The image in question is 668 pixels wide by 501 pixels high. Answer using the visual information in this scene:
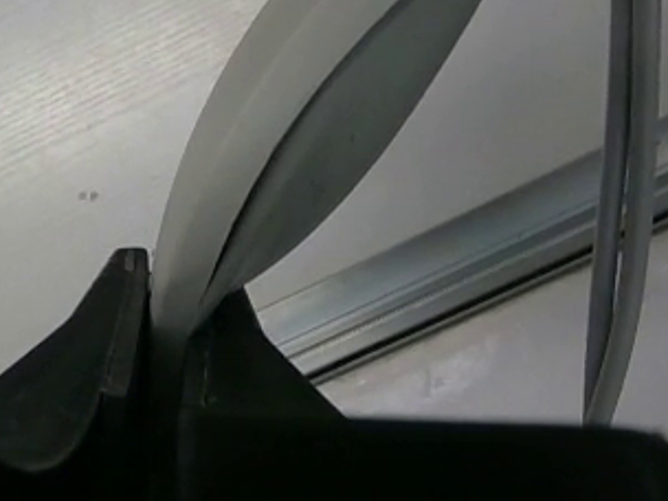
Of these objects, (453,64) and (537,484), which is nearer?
(537,484)

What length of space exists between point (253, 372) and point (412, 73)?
0.042 meters

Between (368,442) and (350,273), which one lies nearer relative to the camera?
(368,442)

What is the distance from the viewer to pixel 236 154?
9.7cm

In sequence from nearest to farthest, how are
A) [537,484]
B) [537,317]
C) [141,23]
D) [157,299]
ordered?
[537,484] < [157,299] < [141,23] < [537,317]

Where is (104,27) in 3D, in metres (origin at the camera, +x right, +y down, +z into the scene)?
(-0.102, -0.100, 0.371)

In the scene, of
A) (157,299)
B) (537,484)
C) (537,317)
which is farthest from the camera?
(537,317)

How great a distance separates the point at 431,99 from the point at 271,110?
0.964 feet

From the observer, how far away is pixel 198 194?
0.099 meters

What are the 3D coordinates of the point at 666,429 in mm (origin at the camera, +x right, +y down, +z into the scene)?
(145, 78, 411)

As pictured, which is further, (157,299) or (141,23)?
(141,23)

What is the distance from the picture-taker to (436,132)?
38.4cm

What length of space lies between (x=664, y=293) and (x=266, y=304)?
172 mm

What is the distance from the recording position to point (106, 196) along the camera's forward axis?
1.277 ft

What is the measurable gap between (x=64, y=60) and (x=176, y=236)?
11.86 inches

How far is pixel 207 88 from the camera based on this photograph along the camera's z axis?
37.8 centimetres

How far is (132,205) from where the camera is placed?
0.391 m

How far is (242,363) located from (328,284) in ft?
1.005

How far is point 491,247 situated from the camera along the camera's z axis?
39.7 centimetres

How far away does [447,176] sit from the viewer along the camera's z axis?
38.9 centimetres

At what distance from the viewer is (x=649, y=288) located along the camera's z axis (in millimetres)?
394

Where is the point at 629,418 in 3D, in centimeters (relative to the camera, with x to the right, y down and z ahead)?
(12.9, 7.3, 40.9)

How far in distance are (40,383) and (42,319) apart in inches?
13.24
